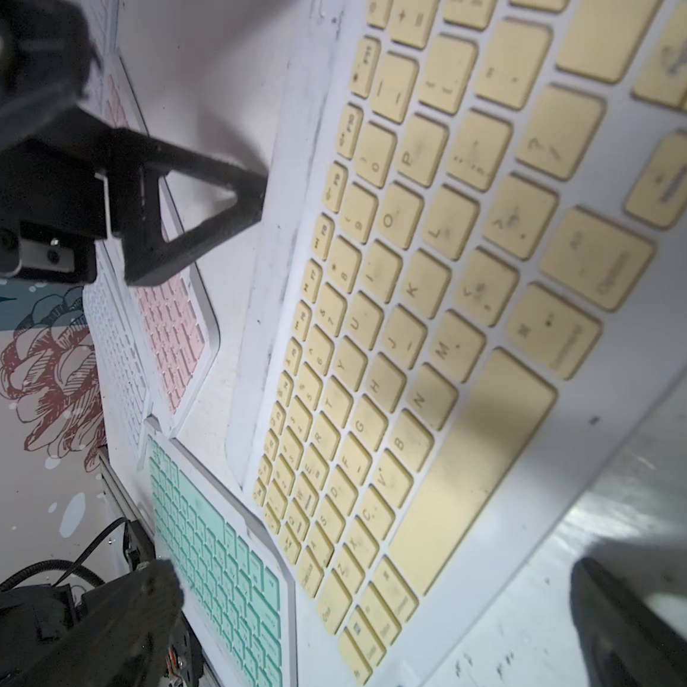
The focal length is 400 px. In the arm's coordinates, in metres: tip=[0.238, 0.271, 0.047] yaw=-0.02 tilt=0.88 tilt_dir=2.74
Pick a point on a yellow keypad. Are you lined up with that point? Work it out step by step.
Yellow keypad: pixel (681, 161)
Spot straight below the gripper: (462, 522)
Offset right in the picture ~ 0.042 m
Offset up in the picture ~ 0.085 m
Picture right, in the arm's axes = (cos(yaw), sin(yaw)) = (cos(-0.02), sin(-0.02)) = (1.000, -0.020)
Picture up, in the arm's axes = (-sin(yaw), cos(yaw)) = (0.020, 1.000)
Move = offset right * picture right + offset up * picture up = 0.042 * (1.000, -0.020) + 0.085 * (0.020, 1.000) = (0.044, 0.084) m
New position = tip + move = (0.238, 0.271) + (0.044, 0.084) = (0.282, 0.355) m
Length of the move = sqrt(0.044**2 + 0.084**2) = 0.095 m
Lined up (within 0.02 m)? 0.095 >= 0.02, so no
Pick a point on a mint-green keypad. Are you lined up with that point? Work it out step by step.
Mint-green keypad: pixel (222, 570)
Spot straight below the gripper: (462, 522)
Offset right in the picture ~ -0.184 m
Offset up in the picture ~ -0.116 m
Picture right, in the arm's axes = (cos(yaw), sin(yaw)) = (cos(-0.02), sin(-0.02)) = (1.000, -0.020)
Picture up, in the arm's axes = (-sin(yaw), cos(yaw)) = (0.020, 1.000)
Move = offset right * picture right + offset up * picture up = -0.184 * (1.000, -0.020) + (-0.116) * (0.020, 1.000) = (-0.186, -0.112) m
New position = tip + move = (0.238, 0.271) + (-0.186, -0.112) = (0.052, 0.159) m
Length of the move = sqrt((-0.186)**2 + (-0.112)**2) = 0.217 m
Lined up (within 0.02 m)? 0.217 >= 0.02, so no
